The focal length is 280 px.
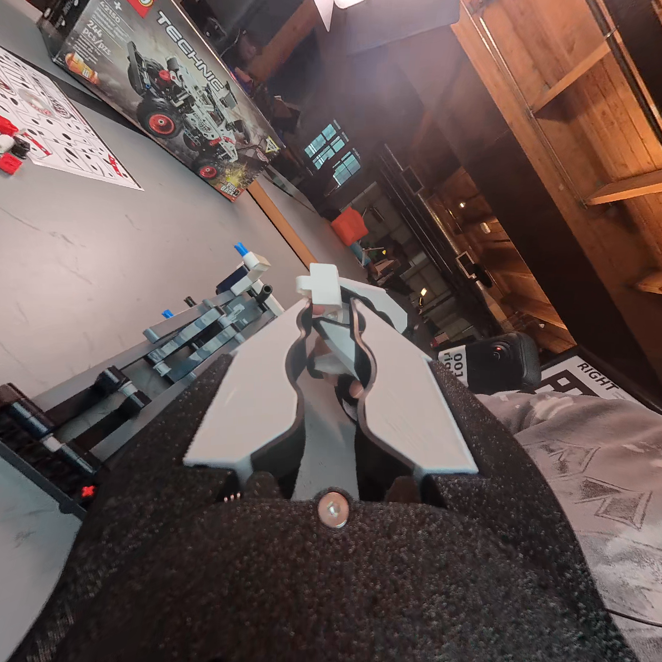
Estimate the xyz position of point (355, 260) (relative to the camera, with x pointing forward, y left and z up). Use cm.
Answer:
(185.9, -16.3, 47.2)

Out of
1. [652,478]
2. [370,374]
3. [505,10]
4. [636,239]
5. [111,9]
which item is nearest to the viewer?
[370,374]

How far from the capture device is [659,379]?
11.524 feet

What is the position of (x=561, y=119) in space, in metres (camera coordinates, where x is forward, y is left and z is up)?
(3.098, -2.567, 2.363)

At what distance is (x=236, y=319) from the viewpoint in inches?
8.73

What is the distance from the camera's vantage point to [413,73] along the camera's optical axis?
11.418 feet

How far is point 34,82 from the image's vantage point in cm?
25.4

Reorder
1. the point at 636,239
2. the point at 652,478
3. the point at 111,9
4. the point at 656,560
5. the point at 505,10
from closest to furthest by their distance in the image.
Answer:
the point at 656,560
the point at 652,478
the point at 111,9
the point at 505,10
the point at 636,239

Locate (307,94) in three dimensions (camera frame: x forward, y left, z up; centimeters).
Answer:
(376.6, 32.5, 321.0)

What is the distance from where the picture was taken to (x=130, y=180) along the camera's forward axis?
0.967ft

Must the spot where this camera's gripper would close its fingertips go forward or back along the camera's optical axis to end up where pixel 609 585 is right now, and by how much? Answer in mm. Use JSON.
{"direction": "forward", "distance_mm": 34}

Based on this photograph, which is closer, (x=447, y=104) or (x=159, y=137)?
(x=159, y=137)

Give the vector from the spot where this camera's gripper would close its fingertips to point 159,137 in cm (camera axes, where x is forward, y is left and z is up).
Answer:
(24.6, 24.7, 26.3)

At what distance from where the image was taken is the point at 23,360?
131 mm

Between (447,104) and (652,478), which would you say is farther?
(447,104)

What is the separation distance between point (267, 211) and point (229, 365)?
69.3 cm

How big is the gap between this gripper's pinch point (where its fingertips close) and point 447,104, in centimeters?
454.7

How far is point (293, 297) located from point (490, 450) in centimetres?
45.9

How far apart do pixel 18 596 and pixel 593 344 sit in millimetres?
5196

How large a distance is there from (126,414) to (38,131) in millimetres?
260

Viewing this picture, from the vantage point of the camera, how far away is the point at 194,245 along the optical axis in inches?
12.79

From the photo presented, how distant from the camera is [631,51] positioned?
1887 millimetres

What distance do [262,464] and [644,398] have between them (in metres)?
0.85

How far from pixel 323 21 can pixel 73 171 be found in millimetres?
582

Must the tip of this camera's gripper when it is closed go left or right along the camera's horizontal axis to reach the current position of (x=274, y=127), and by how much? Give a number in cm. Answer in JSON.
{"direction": "left", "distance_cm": 64.3}

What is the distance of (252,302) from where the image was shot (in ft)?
0.76

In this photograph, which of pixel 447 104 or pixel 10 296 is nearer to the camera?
pixel 10 296
